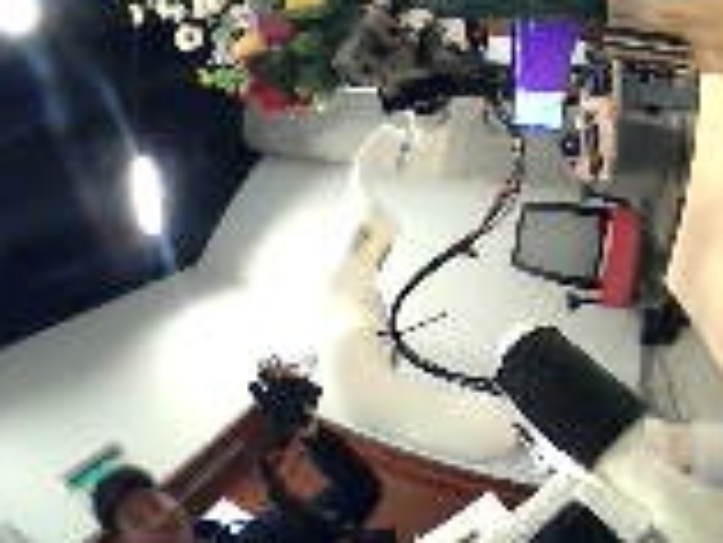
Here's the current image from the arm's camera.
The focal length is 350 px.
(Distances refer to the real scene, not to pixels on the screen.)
Between point x=209, y=246 and point x=112, y=213, the distance is 0.91 metres.
distance from point x=596, y=108 to point x=168, y=416 is roughly 2.61 metres
In this photo, of point x=112, y=213 and point x=209, y=246, the more distant one is point x=209, y=246.
From point x=550, y=190 to point x=531, y=103 it is 0.82 metres.
The depth at point x=550, y=66 is 1.57 metres.
